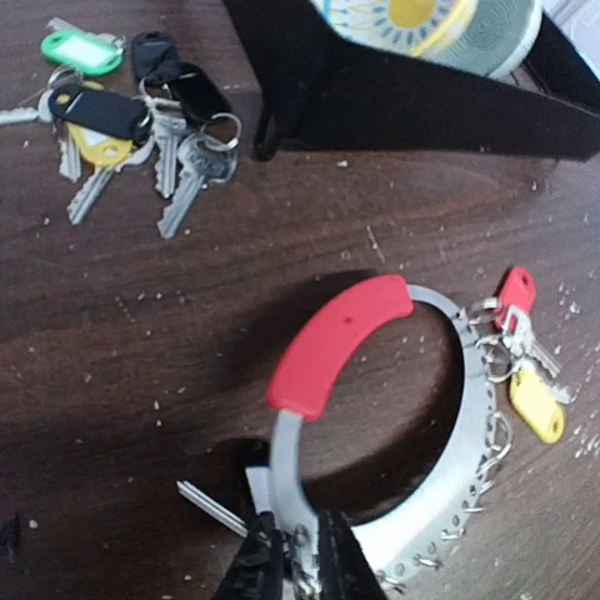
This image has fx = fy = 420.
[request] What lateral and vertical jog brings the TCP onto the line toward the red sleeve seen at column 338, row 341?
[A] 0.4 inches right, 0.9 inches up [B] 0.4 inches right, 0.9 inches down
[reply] [A]
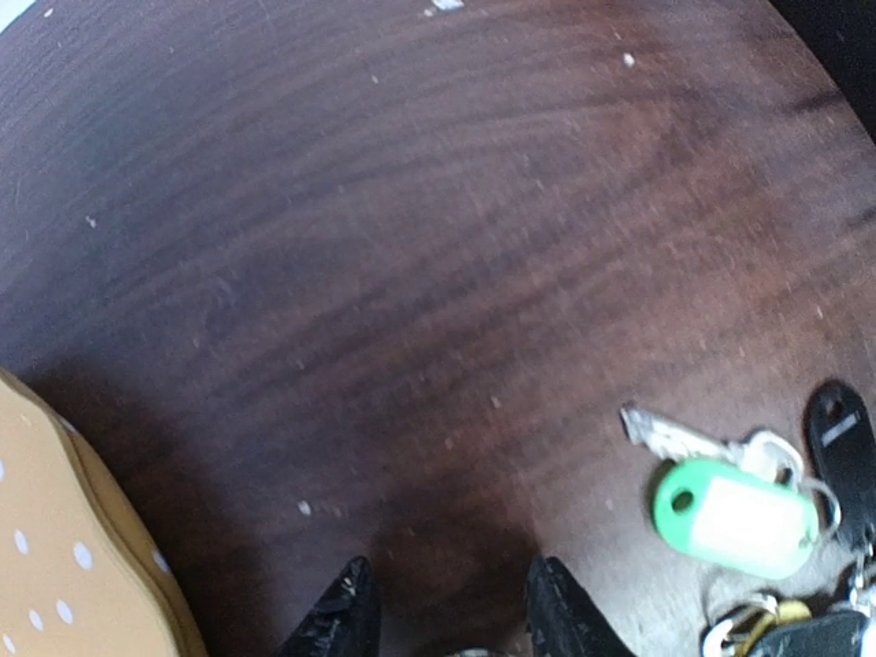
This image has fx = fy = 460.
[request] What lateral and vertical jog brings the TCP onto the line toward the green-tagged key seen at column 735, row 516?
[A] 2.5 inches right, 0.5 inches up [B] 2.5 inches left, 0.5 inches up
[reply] [A]
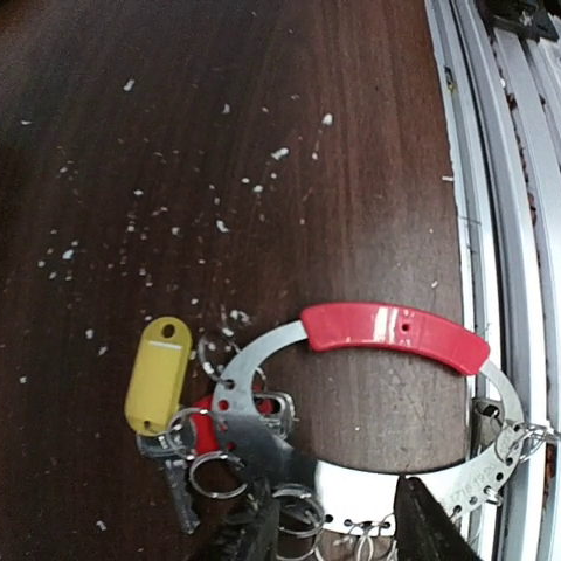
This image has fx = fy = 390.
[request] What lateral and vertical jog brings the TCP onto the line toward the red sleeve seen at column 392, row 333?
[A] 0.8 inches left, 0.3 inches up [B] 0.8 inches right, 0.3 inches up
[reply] [B]
